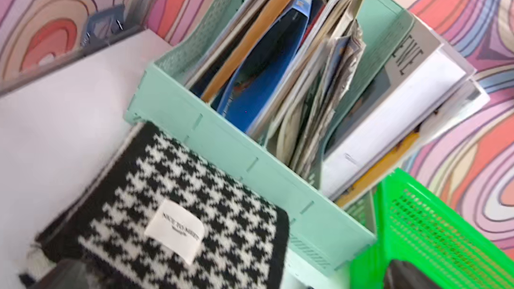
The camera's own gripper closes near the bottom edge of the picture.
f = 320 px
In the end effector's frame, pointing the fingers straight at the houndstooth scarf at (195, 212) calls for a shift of 3.5 centimeters to the left and 14.5 centimeters down.
